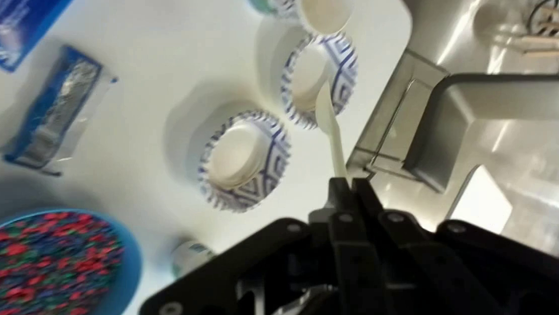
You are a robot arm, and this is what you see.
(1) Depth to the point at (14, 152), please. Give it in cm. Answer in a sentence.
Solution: The distance from the camera to the point at (14, 152) is 33.5cm.
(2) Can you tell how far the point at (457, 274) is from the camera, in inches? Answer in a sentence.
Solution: The distance between the lens and the point at (457, 274) is 3.6in.
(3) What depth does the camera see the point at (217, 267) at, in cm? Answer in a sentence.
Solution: The point at (217, 267) appears at a camera distance of 10.0cm.
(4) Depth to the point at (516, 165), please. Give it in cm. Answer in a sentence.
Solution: Relative to the camera, the point at (516, 165) sits at a depth of 339.9cm.
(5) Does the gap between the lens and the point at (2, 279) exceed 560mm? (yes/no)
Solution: No
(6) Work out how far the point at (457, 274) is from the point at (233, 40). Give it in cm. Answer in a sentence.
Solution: The point at (457, 274) and the point at (233, 40) are 41.7cm apart.
